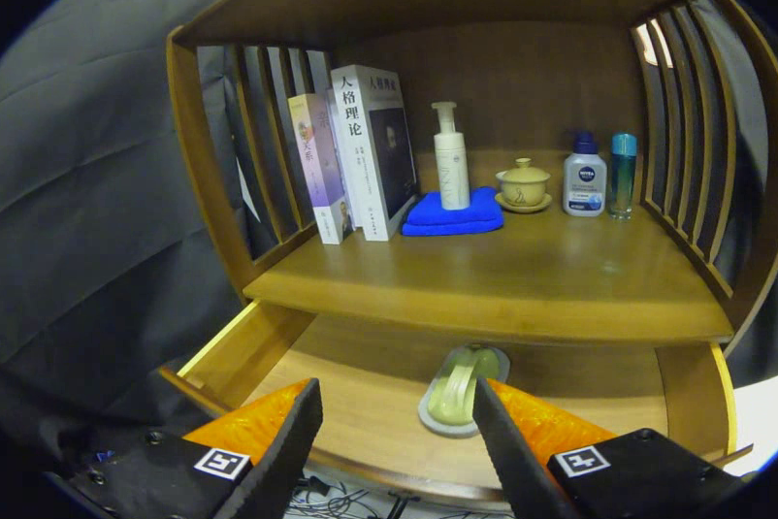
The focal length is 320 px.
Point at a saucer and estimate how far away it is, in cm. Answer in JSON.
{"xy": [535, 208], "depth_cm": 42.2}
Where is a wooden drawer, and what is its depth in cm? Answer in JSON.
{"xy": [356, 402], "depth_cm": 31.5}
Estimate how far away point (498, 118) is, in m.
0.45
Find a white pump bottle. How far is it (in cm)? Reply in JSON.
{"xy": [451, 159], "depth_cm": 41.5}
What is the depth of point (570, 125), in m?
0.41
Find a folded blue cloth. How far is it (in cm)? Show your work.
Position in the image: (453, 215)
Edge pixels: (406, 218), (499, 207)
Size in pixels = sqrt((499 - 406)**2 + (218 - 207)**2) = 94 px
Physical size ~ 12.6 cm
Distance = focal length * physical size / size in pixels = 320 * 12.6 / 94 = 42.9 cm
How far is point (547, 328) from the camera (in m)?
0.23
